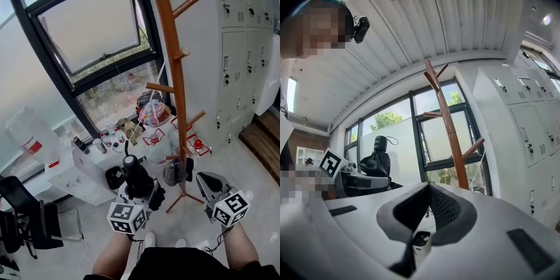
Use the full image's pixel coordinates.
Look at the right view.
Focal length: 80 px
[request] What's the camera depth reading for the spot at (368, 175)?
[reply] Roughly 7.4 inches from the viewpoint.
[request] Which one is more in the foreground, the stand at (448, 128) or the umbrella at (381, 158)?
[reply] Going with the umbrella.
[request] what depth is the spot at (389, 194) at
[reply] Roughly 2.8 inches from the viewpoint.
[request] Who's farther from the camera here, the spot at (429, 80) or the spot at (375, 175)?
[reply] The spot at (429, 80) is further.
[request] Give me the range from the camera to the spot at (370, 150).
[reply] Looks like 68.7 inches.
[request] distance from the stand at (448, 128) to the umbrella at (381, 158)?
[reply] Best guess: 9.2 inches.
[request] What's the z-distance of the spot at (360, 154) from the camera?
[reply] Close to 72.9 inches.
[request] i need the depth for the spot at (396, 138)
[reply] Estimated at 59.7 inches.
